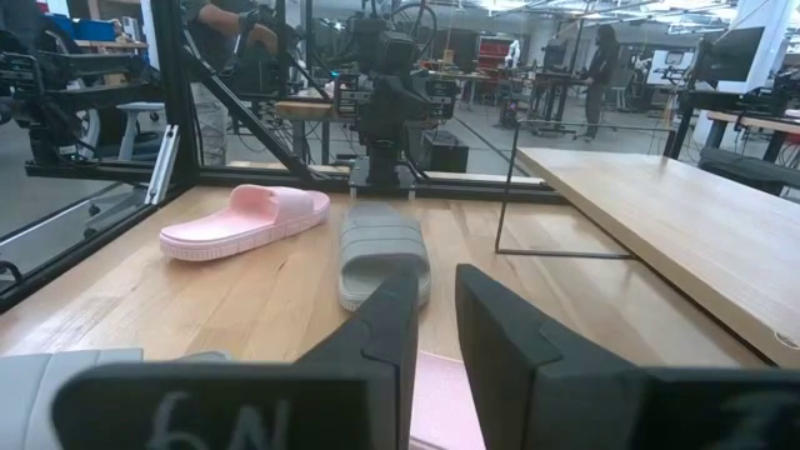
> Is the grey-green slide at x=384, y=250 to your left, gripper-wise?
Yes
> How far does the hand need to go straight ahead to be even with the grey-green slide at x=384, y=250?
Depth-wise, along the approach, the grey-green slide at x=384, y=250 lies in front of the fingers by 29.5 centimetres.
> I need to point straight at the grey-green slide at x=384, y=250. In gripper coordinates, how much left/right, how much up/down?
In the end effector's frame, pointing the fingers straight at the grey-green slide at x=384, y=250 calls for a shift of 2.6 centimetres to the left and 12.4 centimetres down.
